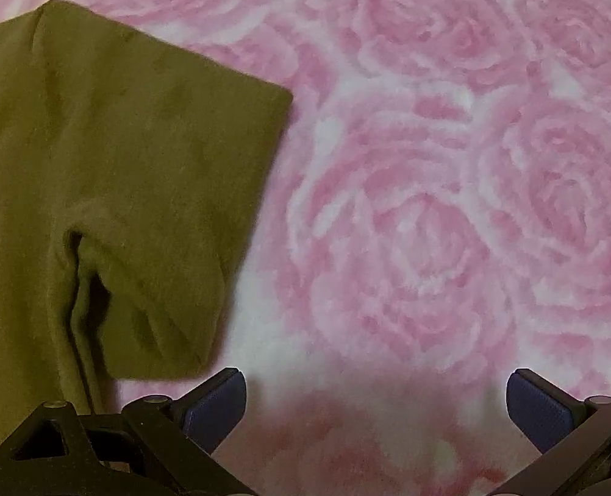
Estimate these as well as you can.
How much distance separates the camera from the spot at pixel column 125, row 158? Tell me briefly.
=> 191 millimeters, roughly.
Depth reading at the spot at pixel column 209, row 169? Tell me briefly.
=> The depth is 195 millimeters.
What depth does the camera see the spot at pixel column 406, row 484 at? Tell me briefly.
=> 171 millimeters, roughly.
